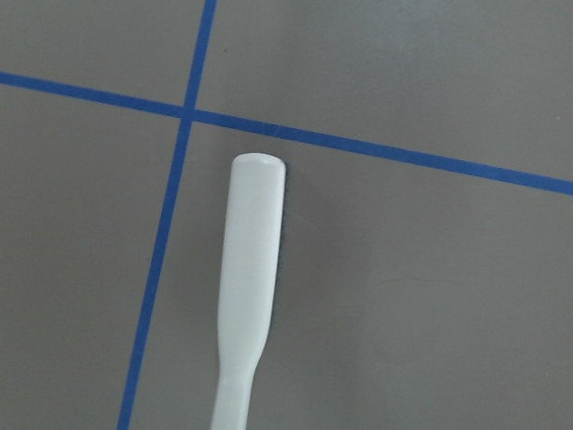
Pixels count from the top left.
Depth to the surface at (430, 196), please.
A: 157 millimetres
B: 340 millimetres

B

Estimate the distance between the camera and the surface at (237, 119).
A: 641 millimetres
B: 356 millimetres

B

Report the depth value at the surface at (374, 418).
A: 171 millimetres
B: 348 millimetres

B

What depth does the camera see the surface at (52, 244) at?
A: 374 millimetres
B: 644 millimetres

A

